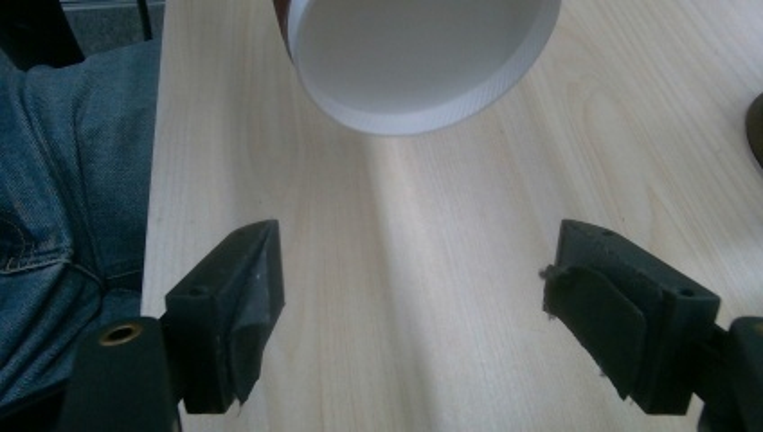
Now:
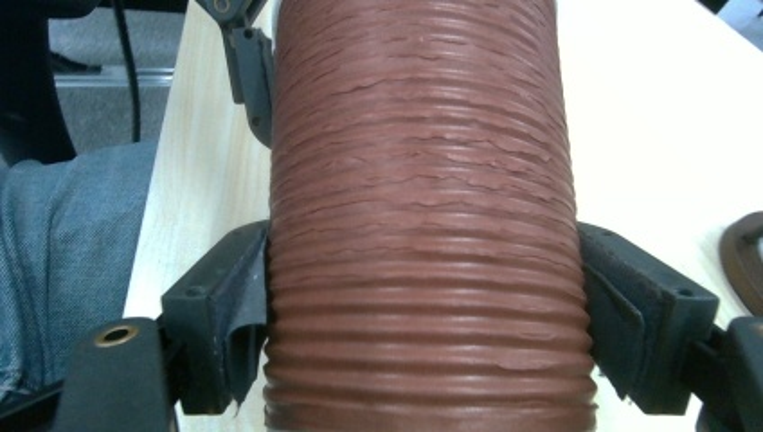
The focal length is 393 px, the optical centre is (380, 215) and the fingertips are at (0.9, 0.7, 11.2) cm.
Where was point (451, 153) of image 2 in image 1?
out of view
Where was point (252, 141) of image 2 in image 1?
[256, 27]
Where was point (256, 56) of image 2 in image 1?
out of view
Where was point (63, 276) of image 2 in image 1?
[95, 170]
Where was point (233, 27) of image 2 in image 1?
out of view
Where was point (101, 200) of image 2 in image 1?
[118, 98]
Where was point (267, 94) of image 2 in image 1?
out of view
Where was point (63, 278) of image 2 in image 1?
[95, 171]
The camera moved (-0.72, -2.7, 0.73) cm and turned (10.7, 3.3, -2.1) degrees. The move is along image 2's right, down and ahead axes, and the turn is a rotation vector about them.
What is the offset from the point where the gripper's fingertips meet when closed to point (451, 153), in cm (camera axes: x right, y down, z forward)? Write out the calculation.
Same point in image 1: out of view, so can't triangulate
Depth by eye ≈ 6.5 cm
Right of the camera = (x - centre x) * depth / focal length = (451 - 380) * 6.5 / 393 = 1.2 cm
Down from the camera = (y - centre y) * depth / focal length = (153 - 215) * 6.5 / 393 = -1.0 cm
From the fingertips = (right, down, depth) - fingertips = (1.2, -1.0, 6.5) - (0.9, 0.7, 11.2) = (0.3, -1.7, -4.7) cm
Between the fingers? no
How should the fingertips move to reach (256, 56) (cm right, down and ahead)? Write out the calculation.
Same point in image 1: out of view, so can't triangulate
Depth by eye ≈ 13.1 cm
Right of the camera = (x - centre x) * depth / focal length = (256 - 380) * 13.1 / 393 = -4.1 cm
Down from the camera = (y - centre y) * depth / focal length = (56 - 215) * 13.1 / 393 = -5.3 cm
From the fingertips = (right, down, depth) - fingertips = (-4.1, -5.3, 13.1) - (0.9, 0.7, 11.2) = (-5.0, -6.0, 1.9) cm
Between the fingers? no
